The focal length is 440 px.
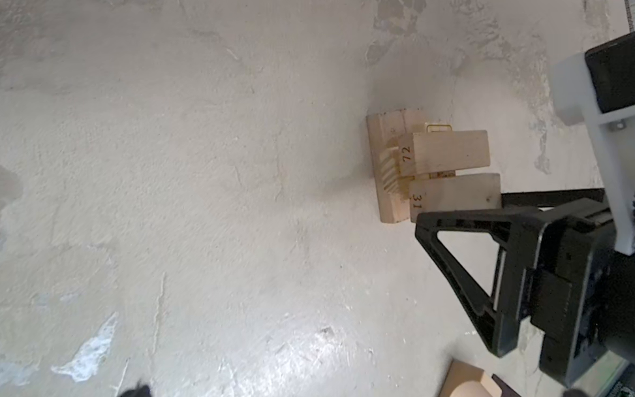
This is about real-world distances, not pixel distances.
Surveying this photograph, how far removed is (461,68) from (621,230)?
0.736 ft

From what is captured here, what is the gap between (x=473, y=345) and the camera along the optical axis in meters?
0.39

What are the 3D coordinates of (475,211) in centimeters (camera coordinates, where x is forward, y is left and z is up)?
(22.9, -8.3, -0.5)

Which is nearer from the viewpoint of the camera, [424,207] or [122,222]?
[122,222]

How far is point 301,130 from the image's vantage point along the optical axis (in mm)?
289

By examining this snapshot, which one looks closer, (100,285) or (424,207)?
(100,285)

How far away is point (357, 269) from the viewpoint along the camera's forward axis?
316 millimetres

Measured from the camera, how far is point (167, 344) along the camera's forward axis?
25.0 centimetres

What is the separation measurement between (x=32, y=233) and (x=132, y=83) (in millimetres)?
79

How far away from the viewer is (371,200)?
32.2cm

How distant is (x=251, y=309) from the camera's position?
0.28 metres

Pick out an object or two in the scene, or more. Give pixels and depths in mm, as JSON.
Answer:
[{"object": "base bar", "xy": [379, 204], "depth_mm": 326}]

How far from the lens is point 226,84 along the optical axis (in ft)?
0.85

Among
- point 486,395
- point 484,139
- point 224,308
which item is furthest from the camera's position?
point 486,395

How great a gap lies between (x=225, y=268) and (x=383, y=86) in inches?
6.56

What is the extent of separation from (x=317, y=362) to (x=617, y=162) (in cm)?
20.6

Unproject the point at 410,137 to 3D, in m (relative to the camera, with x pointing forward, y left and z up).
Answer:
(0.269, -0.058, 0.037)

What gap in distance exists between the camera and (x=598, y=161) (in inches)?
7.82
